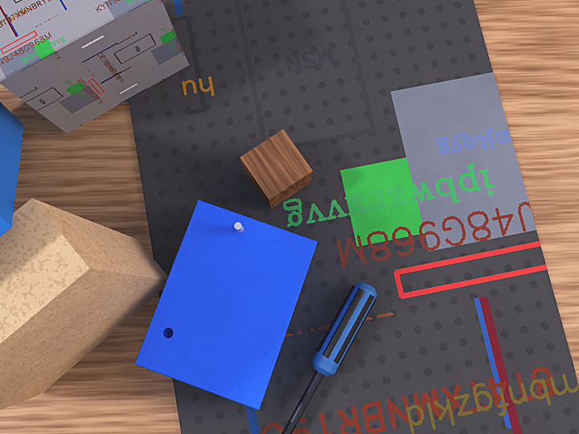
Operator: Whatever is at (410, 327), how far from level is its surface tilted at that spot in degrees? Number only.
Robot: 0
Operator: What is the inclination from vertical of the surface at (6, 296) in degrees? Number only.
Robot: 90
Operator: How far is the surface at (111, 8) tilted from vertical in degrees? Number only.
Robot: 90
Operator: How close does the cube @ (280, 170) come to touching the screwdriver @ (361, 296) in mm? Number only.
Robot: 71
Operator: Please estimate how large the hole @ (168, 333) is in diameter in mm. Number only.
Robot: 6
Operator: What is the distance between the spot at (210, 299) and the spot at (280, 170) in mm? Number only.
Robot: 88
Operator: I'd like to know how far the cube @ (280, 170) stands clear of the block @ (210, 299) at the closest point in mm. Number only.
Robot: 15
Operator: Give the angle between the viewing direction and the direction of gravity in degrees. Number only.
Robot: 9
